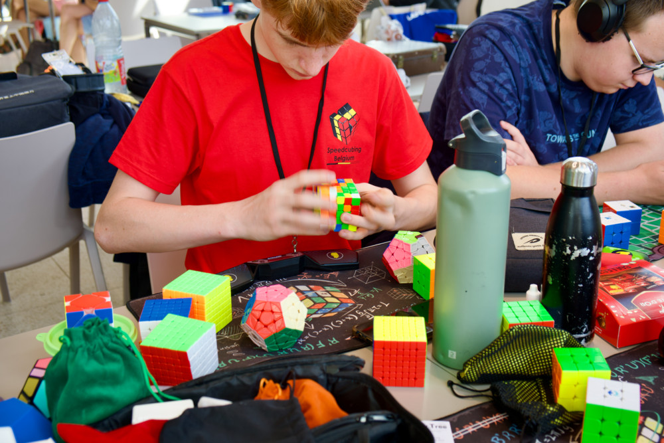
[INFO] closer: the green insulated water bottle seen at (471, 244) or the black lanyard seen at (267, 107): green insulated water bottle
[INFO] true length of the green insulated water bottle seen at (471, 244) (cm): 25.8
[INFO] breadth of the black drawstring bag seen at (522, 375) (cm): 11.0
[INFO] the green insulated water bottle seen at (471, 244) - width (cm): 7.1
